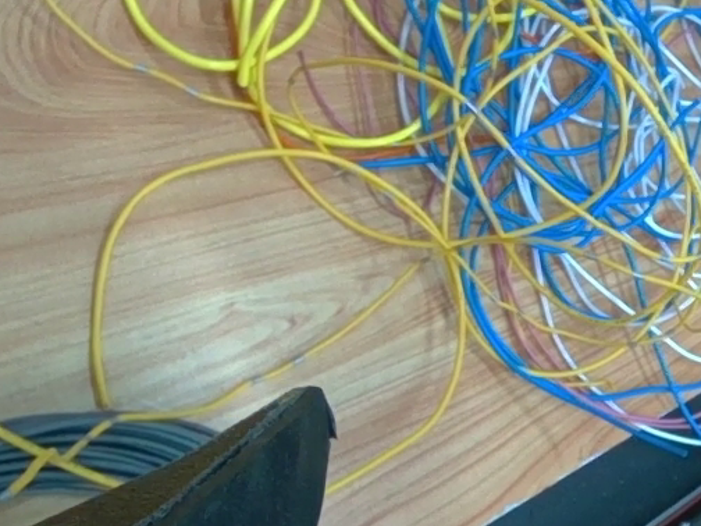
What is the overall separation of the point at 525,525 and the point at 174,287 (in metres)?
0.133

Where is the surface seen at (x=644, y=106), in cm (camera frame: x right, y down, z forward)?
(10.8, -5.8, 32.1)

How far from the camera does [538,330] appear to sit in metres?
0.300

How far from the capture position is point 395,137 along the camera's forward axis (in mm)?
278

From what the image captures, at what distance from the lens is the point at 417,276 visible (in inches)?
11.24

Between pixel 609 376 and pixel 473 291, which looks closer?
pixel 473 291

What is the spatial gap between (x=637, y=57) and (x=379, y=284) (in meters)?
0.127

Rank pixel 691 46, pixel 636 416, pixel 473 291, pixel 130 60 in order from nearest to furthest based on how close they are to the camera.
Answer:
pixel 130 60 < pixel 473 291 < pixel 636 416 < pixel 691 46

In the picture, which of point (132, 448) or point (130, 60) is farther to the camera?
point (130, 60)

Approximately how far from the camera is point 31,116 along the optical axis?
0.248m

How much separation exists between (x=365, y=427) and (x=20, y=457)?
0.090 meters

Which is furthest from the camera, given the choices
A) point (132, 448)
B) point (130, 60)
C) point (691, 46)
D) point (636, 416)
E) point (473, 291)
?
point (691, 46)

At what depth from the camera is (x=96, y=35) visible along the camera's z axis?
260 mm

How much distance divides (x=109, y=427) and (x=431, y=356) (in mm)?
98

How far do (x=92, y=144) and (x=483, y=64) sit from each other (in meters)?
0.112

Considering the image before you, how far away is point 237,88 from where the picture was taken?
273 mm

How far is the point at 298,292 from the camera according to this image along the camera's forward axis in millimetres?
267

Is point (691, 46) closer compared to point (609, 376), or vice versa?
point (609, 376)

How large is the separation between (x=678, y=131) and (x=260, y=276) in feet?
0.572

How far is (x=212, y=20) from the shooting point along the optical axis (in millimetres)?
275

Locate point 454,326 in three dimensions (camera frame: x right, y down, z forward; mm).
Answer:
(34, 20, 287)

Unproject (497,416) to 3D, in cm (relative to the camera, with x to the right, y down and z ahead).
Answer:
(4.8, 5.0, 28.7)

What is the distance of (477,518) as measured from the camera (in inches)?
10.86
